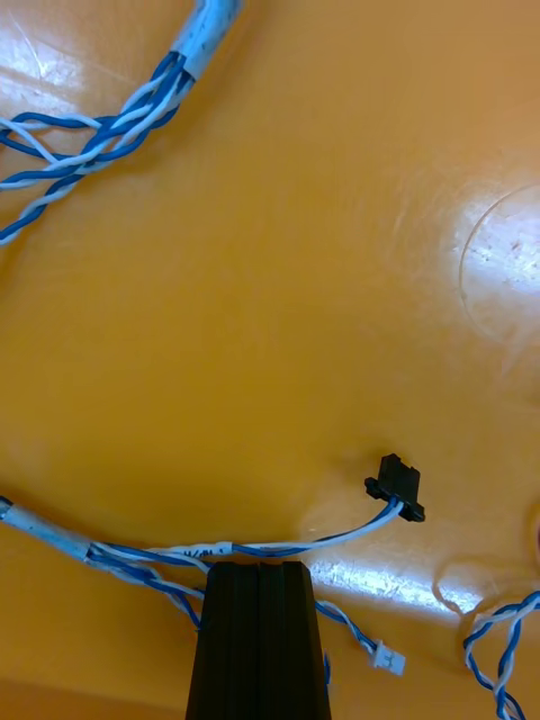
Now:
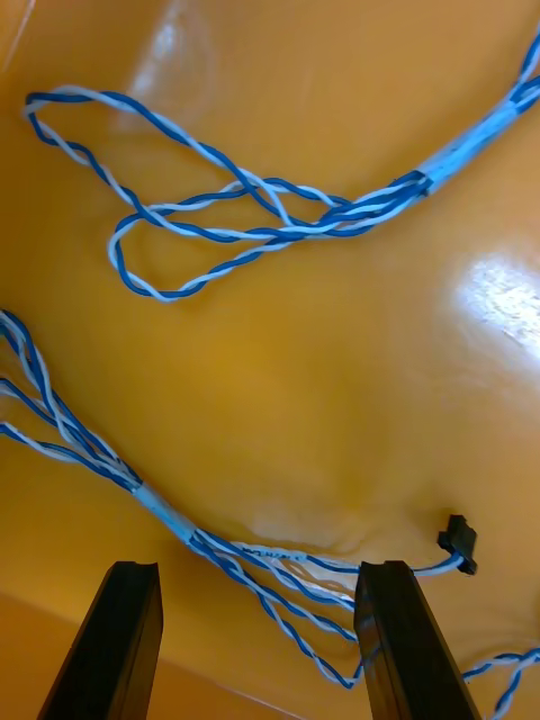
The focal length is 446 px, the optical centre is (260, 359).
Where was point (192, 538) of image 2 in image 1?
[90, 552]
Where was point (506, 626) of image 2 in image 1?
[495, 573]
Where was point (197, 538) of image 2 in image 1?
[97, 551]
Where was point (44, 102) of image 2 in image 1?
out of view
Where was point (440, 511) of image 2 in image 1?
[370, 454]
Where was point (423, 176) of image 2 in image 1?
[177, 54]
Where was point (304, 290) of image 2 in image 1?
[111, 236]
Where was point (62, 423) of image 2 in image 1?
out of view
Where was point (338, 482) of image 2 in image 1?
[234, 450]
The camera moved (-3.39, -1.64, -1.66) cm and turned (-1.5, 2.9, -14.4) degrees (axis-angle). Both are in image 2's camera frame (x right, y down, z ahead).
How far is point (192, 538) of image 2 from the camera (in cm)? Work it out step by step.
In image 1: (90, 552)
Lens distortion: small
Corrected for the turn = (90, 552) rotated by (1.5, -2.9, 14.4) degrees = (23, 491)
Shift in x = 23 - 192 = -169 px
Pixels from centre = 23 - 260 = -237 px
Depth = (focal length * move right - pixels from centre * move ahead) / shift = (446 * (-3.39) - (-237) * (-1.66)) / (-169) = (-1511.94 - 393.42) / (-169) = -1905.36 / (-169) = 11.3 cm
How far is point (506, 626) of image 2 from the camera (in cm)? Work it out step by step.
In image 1: (495, 573)
Lens distortion: small
Corrected for the turn = (495, 573) rotated by (1.5, -2.9, 14.4) degrees = (408, 601)
Shift in x = 408 - 506 = -98 px
Pixels from centre = 408 - 260 = 148 px
Depth = (focal length * move right - pixels from centre * move ahead) / shift = (446 * (-3.39) - 148 * (-1.66)) / (-98) = (-1511.94 - (-245.68)) / (-98) = -1266.26 / (-98) = 12.9 cm
